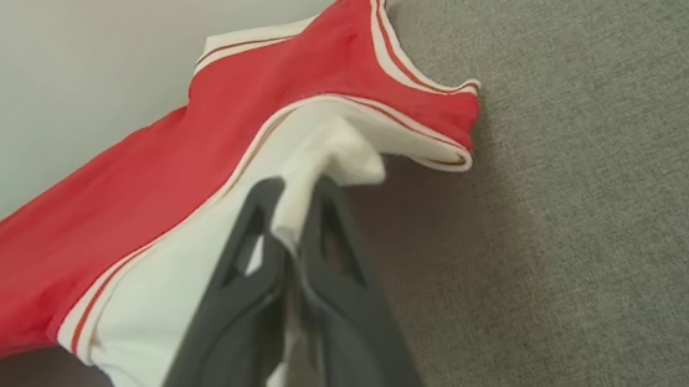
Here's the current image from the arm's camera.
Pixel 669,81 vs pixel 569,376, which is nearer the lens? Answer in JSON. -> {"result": "pixel 569,376"}
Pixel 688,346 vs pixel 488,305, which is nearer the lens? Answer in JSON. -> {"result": "pixel 688,346"}
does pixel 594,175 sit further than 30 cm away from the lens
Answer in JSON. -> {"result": false}
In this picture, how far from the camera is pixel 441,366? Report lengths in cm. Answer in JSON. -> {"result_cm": 17.2}
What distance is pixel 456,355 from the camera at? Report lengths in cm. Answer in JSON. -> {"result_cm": 17.1}
